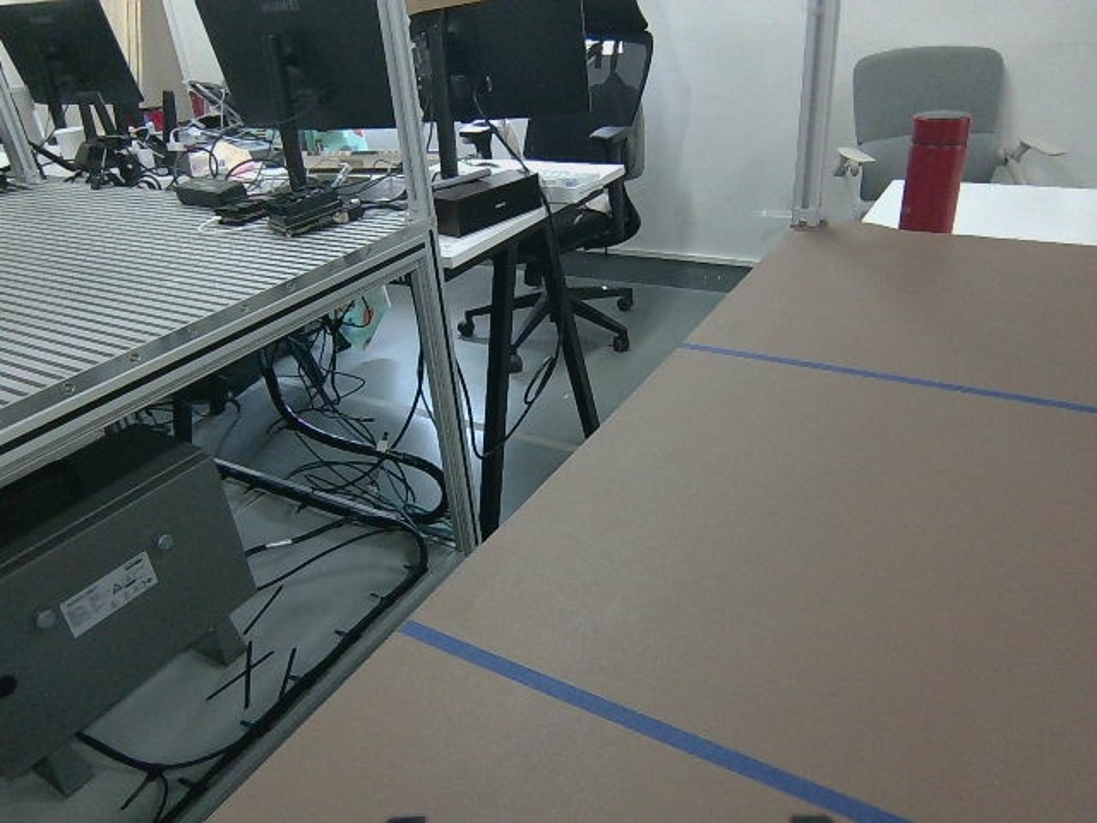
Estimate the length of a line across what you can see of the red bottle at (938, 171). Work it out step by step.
Actual span ≈ 5.9 cm
Edge pixels: (909, 167), (959, 174)
Span in the image = √((959 − 909)² + (174 − 167)²) = 50 px
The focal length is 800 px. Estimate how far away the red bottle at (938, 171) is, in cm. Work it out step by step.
Depth = focal length × actual span / span in the image = 800 × 5.9 / 50 = 94.4 cm
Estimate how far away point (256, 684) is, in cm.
138.2
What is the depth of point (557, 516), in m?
0.522
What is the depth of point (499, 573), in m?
0.479
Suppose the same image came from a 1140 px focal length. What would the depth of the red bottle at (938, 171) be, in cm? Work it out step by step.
Depth = focal length × actual span / span in the image = 1140 × 5.9 / 50 = 134.5 cm
